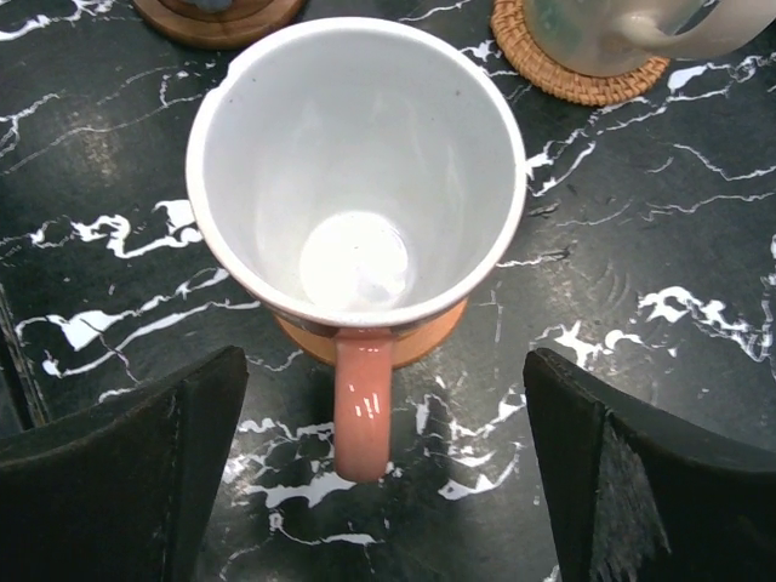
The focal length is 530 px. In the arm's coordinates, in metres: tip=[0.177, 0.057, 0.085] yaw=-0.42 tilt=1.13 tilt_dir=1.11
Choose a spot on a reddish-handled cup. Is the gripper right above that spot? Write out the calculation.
Reddish-handled cup: pixel (355, 182)
Spot straight below the gripper: (381, 358)
Error right in the picture ≈ -0.010 m
Error up in the picture ≈ 0.068 m
Picture right, in the arm's axes = (cos(yaw), sin(yaw)) = (cos(-0.42), sin(-0.42)) = (0.913, -0.408)
Picture up, in the arm's axes = (-sin(yaw), cos(yaw)) = (0.408, 0.913)
Move = error right × picture right + error up × picture up = -0.010 × (0.913, -0.408) + 0.068 × (0.408, 0.913) = (0.019, 0.066) m
New position = tip + move = (0.177, 0.057) + (0.019, 0.066) = (0.196, 0.123) m
Distance to move = √(0.019² + 0.066²) = 0.069 m
Lined up (within 0.02 m)? 0.069 ≥ 0.02, so no
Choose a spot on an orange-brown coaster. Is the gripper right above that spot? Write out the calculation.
Orange-brown coaster: pixel (434, 343)
Spot straight below the gripper: (381, 358)
Error right in the picture ≈ 0.025 m
Error up in the picture ≈ 0.017 m
Picture right, in the arm's axes = (cos(yaw), sin(yaw)) = (cos(-0.42), sin(-0.42)) = (0.913, -0.408)
Picture up, in the arm's axes = (-sin(yaw), cos(yaw)) = (0.408, 0.913)
Move = error right × picture right + error up × picture up = 0.025 × (0.913, -0.408) + 0.017 × (0.408, 0.913) = (0.030, 0.005) m
New position = tip + move = (0.177, 0.057) + (0.030, 0.005) = (0.207, 0.062) m
Distance to move = √(0.030² + 0.005²) = 0.030 m
Lined up (within 0.02 m)? 0.030 ≥ 0.02, so no
